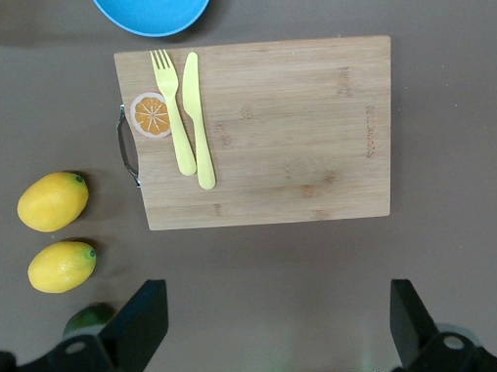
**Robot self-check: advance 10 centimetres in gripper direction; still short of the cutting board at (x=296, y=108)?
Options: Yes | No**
Yes

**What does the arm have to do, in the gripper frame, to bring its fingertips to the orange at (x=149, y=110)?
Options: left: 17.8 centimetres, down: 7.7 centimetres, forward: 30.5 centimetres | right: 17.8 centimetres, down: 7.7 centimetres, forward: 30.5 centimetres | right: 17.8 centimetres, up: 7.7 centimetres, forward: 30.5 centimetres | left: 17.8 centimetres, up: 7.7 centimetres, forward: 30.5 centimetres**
left: 17.8 centimetres, up: 7.7 centimetres, forward: 30.5 centimetres

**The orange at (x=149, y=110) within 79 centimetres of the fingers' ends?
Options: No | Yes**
Yes

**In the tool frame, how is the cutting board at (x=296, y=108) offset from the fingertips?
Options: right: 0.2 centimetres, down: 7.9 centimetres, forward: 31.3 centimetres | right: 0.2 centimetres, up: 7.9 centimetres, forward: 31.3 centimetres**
right: 0.2 centimetres, up: 7.9 centimetres, forward: 31.3 centimetres

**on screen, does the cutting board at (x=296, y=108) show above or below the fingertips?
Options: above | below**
above

